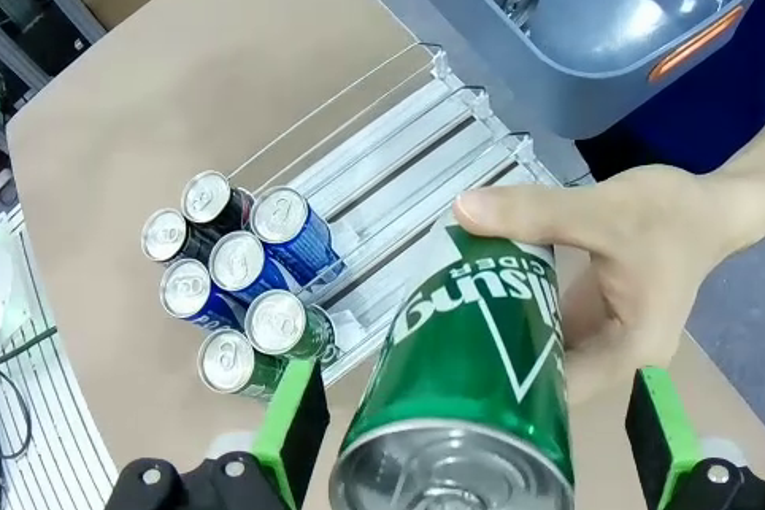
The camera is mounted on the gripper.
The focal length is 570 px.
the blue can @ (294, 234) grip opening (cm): 5.1
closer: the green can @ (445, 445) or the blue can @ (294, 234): green can
